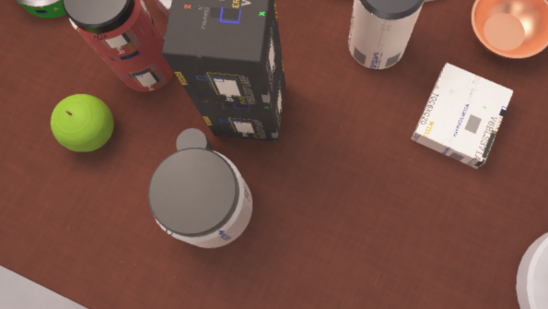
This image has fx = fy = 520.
What's the depth of the jar near (200, 197) in this frame (centimeters)? Tell me briefly.
Answer: It's roughly 46.7 cm from the lens.
Where along the depth axis is the surface at (528, 36), counting from the camera (centimeters)? Tell me briefly.
Answer: 58.1 cm or so.
distance the surface at (371, 19) and the jar near (200, 197)
Answer in centimeters. Tell me briefly.
Answer: That's roughly 23.1 cm.
Compare the depth of the surface at (42, 201) and the surface at (194, 27). Which is farther? Tell me briefly.
Answer: The surface at (42, 201) is more distant.
Could you estimate how far the surface at (220, 74) is from the camera (centimeters)? Tell me briefly.
Answer: Maybe 40.6 cm.
Report the depth difference of the surface at (337, 12) with respect to the surface at (371, 19). Answer in centimeters. Tell me briefly.
Answer: Something like 12.3 cm.
distance camera the surface at (506, 99)
Answer in centimeters. Tell me briefly.
Answer: 54.2 cm from the camera.
